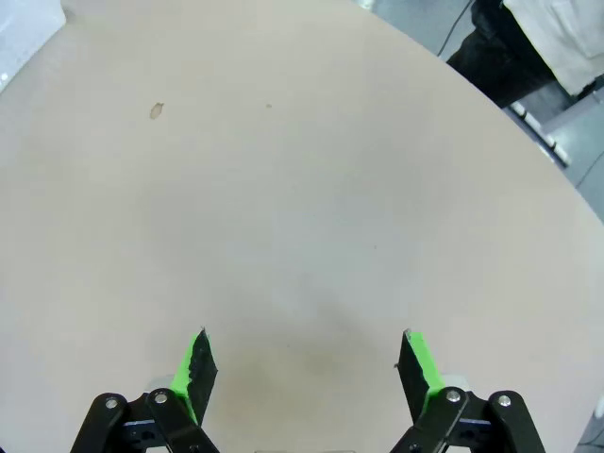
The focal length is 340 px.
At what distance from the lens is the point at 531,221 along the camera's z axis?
29.5cm

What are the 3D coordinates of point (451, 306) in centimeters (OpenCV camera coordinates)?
(12.5, 5.6, 26.6)

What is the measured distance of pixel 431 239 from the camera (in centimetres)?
27.4

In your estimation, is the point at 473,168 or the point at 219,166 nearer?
the point at 219,166

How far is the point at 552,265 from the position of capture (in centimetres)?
29.1

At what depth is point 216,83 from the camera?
0.27 meters

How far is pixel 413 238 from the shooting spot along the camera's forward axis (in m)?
0.27

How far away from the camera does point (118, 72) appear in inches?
10.34

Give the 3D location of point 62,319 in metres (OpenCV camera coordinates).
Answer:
(-0.190, 0.064, 0.220)

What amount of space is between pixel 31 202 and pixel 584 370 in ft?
1.94

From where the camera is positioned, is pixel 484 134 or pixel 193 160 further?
pixel 484 134

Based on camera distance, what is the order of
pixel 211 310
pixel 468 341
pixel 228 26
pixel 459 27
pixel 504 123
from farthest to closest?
pixel 459 27 > pixel 504 123 > pixel 228 26 > pixel 468 341 > pixel 211 310

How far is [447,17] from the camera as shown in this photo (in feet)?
4.79

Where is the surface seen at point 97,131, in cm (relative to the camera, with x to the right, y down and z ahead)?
(-17.8, -9.3, 25.1)

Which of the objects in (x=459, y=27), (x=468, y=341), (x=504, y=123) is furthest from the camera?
(x=459, y=27)

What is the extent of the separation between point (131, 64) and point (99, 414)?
0.30 m

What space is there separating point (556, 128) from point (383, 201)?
6.000ft

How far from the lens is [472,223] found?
283mm

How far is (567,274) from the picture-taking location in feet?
0.96

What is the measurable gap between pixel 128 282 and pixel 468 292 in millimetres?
276

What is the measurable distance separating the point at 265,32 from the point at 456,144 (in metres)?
0.21

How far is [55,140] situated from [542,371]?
516mm

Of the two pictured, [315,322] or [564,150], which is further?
[564,150]
